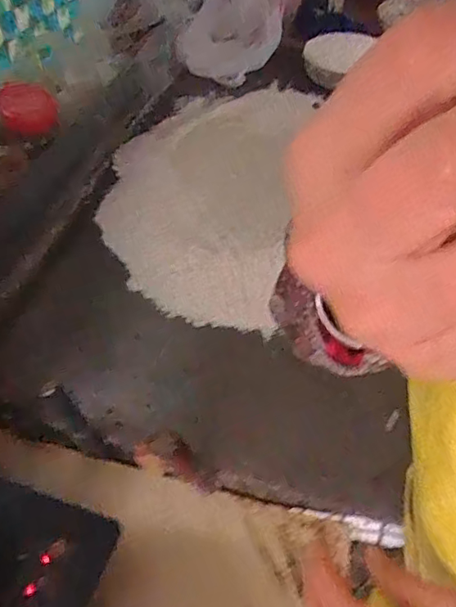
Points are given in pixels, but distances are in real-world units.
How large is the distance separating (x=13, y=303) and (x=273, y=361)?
0.352 metres

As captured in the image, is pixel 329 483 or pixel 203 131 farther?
pixel 203 131

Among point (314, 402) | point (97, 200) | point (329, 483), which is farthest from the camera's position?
point (97, 200)

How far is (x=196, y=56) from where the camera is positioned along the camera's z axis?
3.595ft

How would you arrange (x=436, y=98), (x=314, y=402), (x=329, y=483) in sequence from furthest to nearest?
(x=314, y=402) > (x=329, y=483) > (x=436, y=98)

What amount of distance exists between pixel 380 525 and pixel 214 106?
84.2cm

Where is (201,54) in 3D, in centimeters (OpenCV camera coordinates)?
(-5.8, -55.6, 110.3)

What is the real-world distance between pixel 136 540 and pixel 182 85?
0.882 m

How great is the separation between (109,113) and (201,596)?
2.504 feet

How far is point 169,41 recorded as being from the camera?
3.468 ft

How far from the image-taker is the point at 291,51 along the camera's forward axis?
1136mm

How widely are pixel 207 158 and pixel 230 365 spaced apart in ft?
1.394

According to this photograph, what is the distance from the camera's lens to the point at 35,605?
17.93 inches

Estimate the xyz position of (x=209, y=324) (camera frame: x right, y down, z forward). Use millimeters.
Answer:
(-23, 27, 685)

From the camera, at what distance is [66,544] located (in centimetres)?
47.8

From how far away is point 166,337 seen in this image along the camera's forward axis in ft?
2.215

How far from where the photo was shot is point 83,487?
0.561 metres

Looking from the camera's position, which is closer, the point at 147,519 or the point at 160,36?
the point at 147,519

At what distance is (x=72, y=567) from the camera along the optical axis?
0.473 meters

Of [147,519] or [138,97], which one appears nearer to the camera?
[147,519]

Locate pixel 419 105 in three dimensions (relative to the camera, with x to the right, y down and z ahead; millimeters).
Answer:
(40, -41, 101)

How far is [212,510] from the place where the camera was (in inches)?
21.47

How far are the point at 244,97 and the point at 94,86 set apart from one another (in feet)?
1.202
